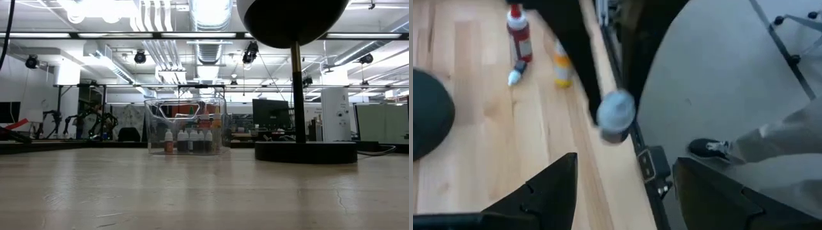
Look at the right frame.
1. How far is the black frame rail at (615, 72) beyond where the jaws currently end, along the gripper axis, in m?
0.389
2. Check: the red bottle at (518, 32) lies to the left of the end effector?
Yes.
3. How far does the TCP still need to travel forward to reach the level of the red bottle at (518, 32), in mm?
312
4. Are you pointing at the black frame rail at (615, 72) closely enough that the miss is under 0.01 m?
No.
